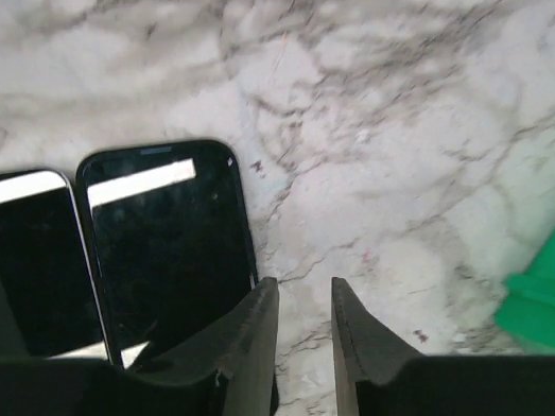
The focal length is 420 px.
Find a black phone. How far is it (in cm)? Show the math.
Position in the image: (163, 213)
Edges: (92, 265), (249, 236)
Apparent size = √((249 - 92)² + (265 - 236)²) = 160 px
True size ≈ 7.8 cm
Depth = focal length · true size / apparent size = 420 · 7.8 / 160 = 20.5 cm
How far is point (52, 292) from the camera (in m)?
0.20
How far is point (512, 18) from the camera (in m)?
0.27
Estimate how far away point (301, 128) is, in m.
0.23
